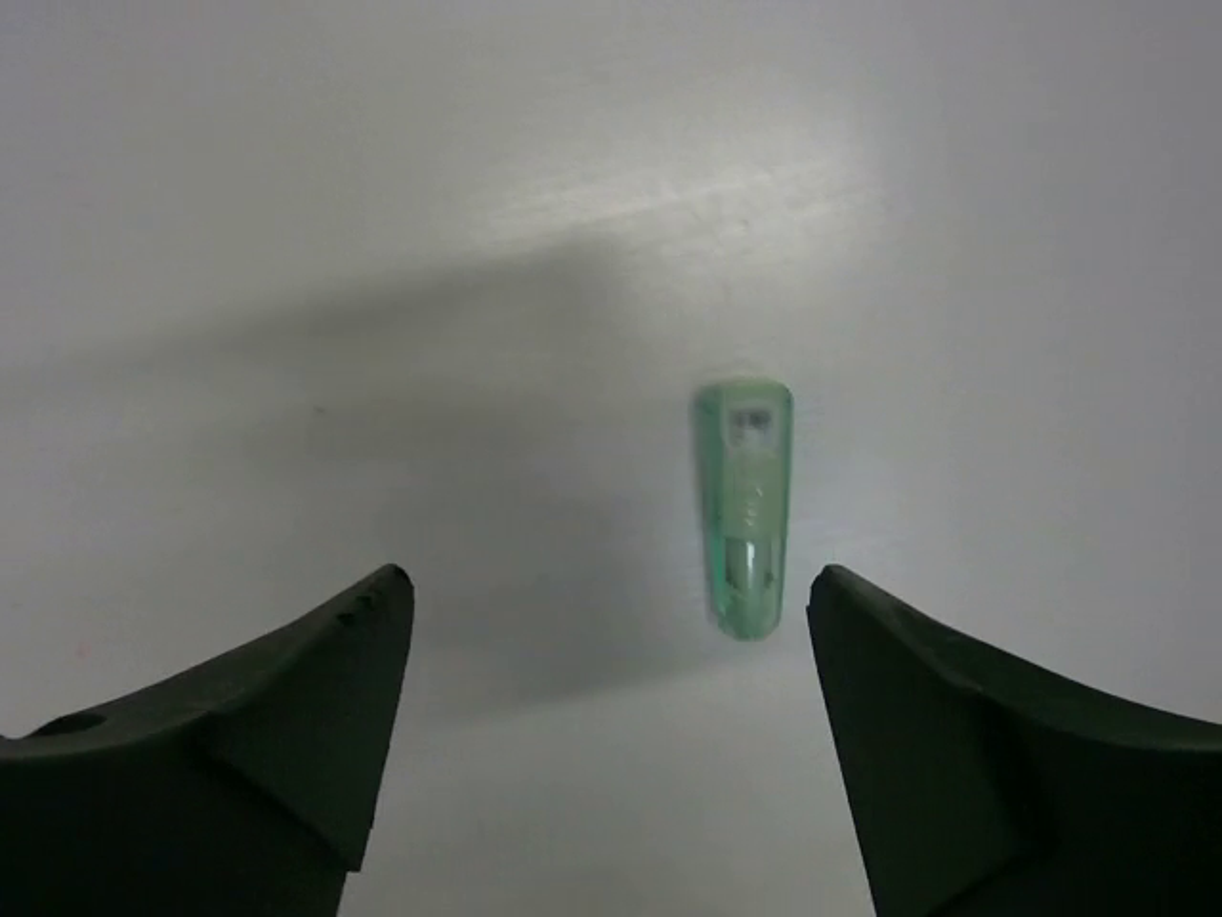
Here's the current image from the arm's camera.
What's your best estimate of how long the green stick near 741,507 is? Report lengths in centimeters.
8.7
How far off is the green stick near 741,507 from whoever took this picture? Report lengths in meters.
0.240
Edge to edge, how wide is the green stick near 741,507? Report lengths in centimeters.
2.8
